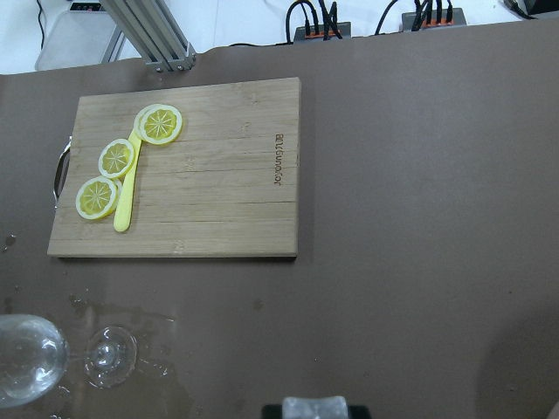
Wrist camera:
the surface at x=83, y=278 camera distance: 20.6 in
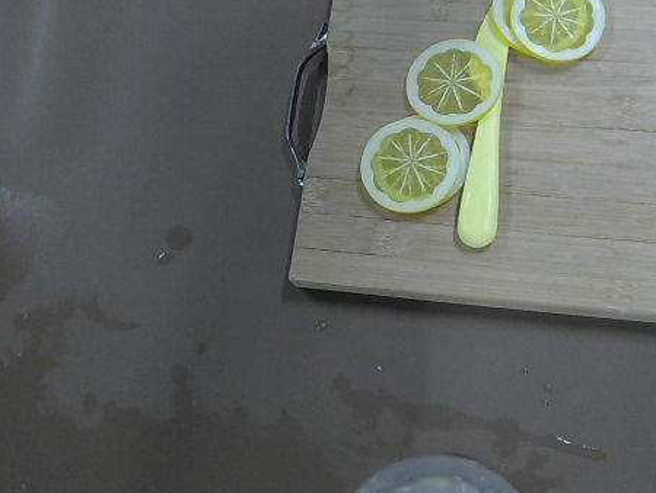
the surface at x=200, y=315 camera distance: 16.4 in
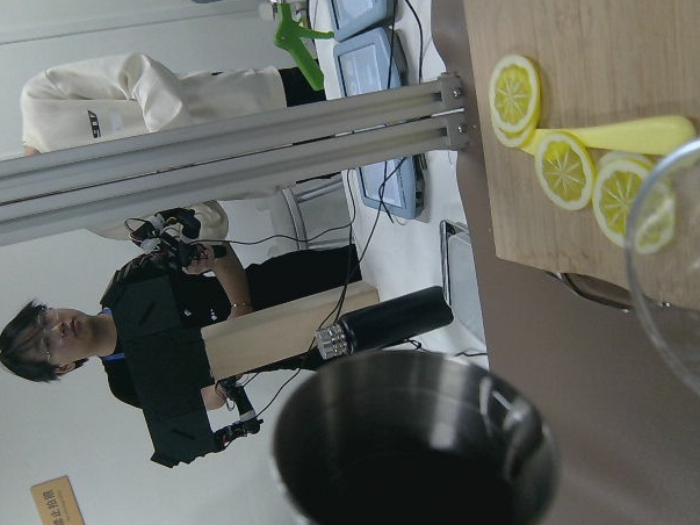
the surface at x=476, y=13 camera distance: 17.6 in
